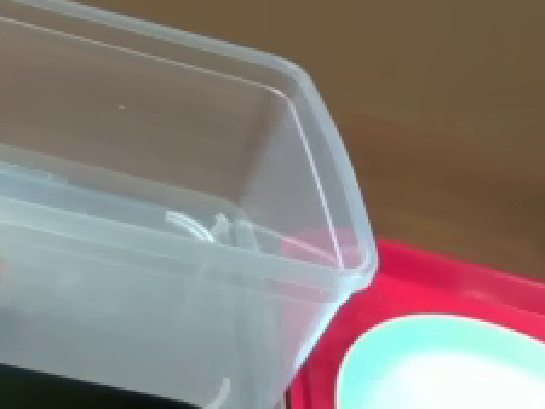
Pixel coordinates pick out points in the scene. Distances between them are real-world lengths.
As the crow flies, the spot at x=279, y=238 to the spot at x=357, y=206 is 74 mm.
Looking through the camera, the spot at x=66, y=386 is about 262 mm away.
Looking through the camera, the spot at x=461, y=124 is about 676 mm away.
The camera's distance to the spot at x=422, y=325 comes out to 408 mm.
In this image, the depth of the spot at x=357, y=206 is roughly 301 mm.
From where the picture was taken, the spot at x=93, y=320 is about 263 mm away.
